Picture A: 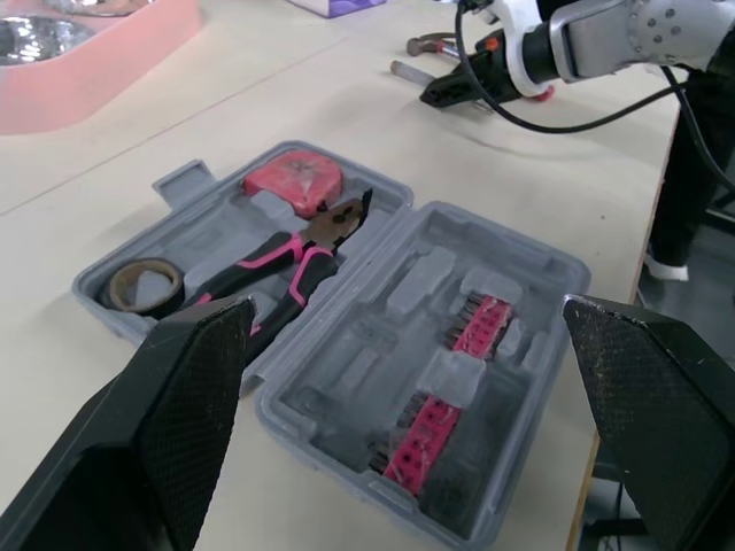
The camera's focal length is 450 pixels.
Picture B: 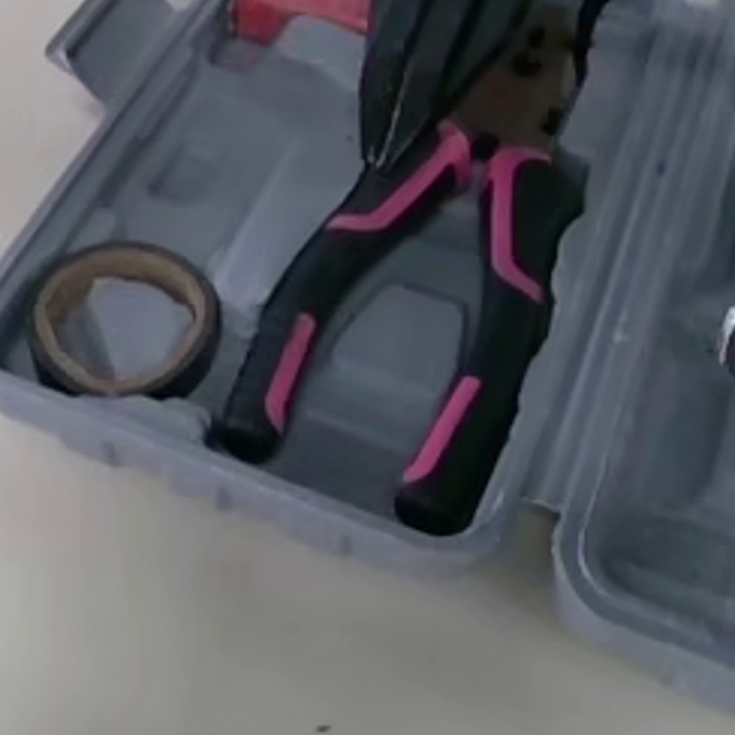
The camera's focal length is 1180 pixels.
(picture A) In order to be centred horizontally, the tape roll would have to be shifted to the right.
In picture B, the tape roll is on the left.
